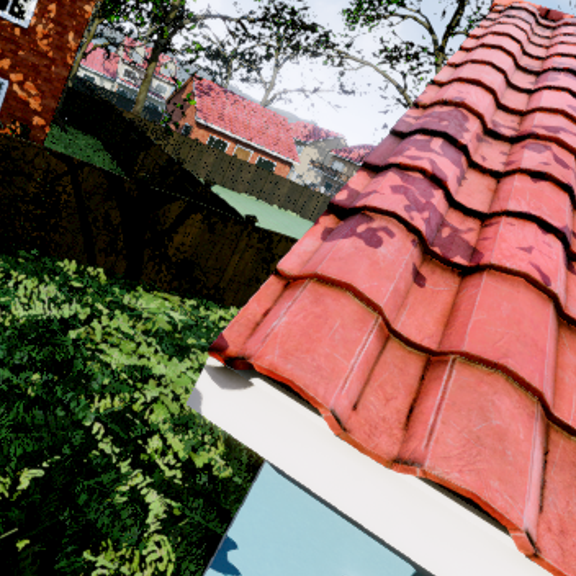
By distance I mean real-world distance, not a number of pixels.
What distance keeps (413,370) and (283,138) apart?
47.4 metres

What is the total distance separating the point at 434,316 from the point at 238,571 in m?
1.51

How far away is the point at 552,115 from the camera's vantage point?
3663 mm

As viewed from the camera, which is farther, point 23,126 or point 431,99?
point 23,126

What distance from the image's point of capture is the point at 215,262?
518 inches

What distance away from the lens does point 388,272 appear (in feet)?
6.95

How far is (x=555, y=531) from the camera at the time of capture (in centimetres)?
167

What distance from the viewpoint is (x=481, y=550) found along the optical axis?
1665 mm

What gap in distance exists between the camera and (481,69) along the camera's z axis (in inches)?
157

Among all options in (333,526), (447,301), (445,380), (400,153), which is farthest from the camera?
(400,153)

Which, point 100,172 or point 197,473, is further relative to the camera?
point 100,172

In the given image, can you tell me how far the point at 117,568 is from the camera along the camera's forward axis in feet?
17.2

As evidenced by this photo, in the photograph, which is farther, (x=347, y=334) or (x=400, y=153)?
(x=400, y=153)

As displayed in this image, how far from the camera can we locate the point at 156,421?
7622 mm

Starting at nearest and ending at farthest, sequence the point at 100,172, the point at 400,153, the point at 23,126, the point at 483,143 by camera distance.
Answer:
the point at 400,153 < the point at 483,143 < the point at 100,172 < the point at 23,126

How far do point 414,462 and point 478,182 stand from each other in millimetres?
1869

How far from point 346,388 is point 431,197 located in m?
1.25

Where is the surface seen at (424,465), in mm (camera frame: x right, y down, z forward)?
(357, 476, 1591)

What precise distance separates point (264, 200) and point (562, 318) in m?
38.1

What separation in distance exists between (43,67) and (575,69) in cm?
1412

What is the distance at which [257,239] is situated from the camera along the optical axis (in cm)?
1343

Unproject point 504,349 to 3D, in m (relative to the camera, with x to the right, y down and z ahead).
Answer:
(0.71, 0.19, 1.95)

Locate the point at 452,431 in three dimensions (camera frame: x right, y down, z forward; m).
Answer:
(0.46, 0.40, 1.69)
